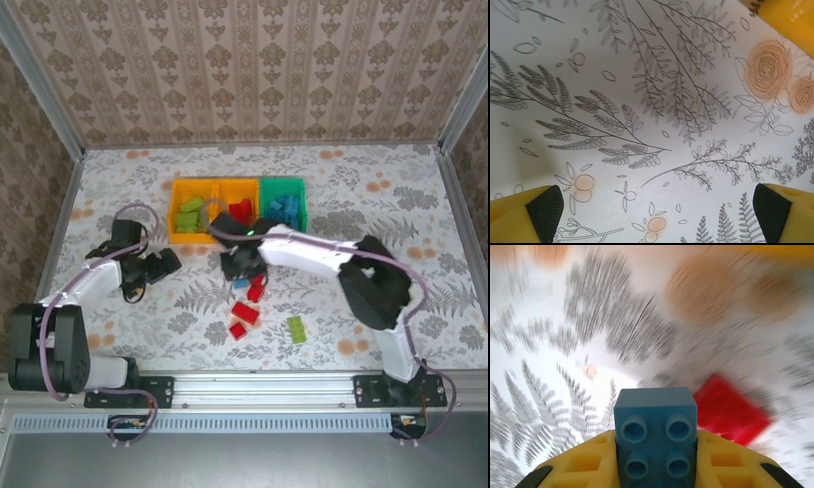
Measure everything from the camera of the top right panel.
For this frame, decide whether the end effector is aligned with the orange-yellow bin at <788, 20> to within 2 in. no
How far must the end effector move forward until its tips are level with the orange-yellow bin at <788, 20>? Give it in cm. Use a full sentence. In the pointing direction, the distance still to close between the jaws and the orange-yellow bin at <788, 20> is 4.2 cm.
